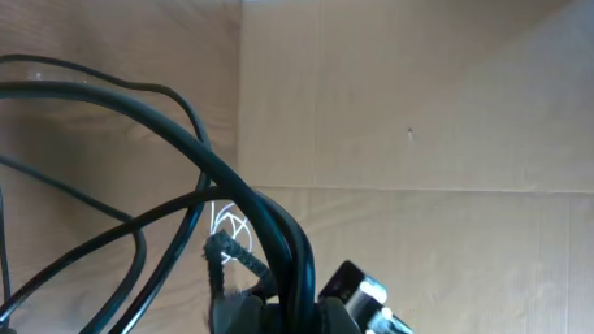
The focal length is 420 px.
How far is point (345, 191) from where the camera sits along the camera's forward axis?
86.5 cm

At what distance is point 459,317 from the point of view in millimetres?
813

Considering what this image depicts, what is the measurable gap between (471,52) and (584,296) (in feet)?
1.635

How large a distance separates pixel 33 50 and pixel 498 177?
0.758 meters

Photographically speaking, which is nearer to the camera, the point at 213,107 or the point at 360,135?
the point at 213,107

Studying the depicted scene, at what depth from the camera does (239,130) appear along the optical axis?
91.8 cm

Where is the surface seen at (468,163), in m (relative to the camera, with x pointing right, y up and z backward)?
(0.329, 0.007, -0.808)

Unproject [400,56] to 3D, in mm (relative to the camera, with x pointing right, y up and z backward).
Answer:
(206, 219, -837)

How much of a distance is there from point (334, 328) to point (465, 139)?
805mm

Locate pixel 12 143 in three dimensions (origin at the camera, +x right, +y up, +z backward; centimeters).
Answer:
(-25.5, 2.1, -37.5)

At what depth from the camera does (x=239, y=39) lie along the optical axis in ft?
3.023

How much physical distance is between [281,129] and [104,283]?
1.625ft

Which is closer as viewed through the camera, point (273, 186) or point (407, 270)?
point (407, 270)

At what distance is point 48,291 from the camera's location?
41.6 cm

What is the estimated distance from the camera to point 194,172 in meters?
0.722

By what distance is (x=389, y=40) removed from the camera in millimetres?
843

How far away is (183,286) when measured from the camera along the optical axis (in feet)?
2.266

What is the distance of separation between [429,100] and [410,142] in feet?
0.291

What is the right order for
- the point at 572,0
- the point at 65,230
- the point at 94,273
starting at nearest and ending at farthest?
the point at 65,230
the point at 94,273
the point at 572,0

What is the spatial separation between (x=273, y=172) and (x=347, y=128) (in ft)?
0.595

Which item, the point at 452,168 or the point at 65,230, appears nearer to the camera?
the point at 65,230

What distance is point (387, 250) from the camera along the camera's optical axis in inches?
33.24

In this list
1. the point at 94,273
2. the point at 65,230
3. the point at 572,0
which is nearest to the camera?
the point at 65,230
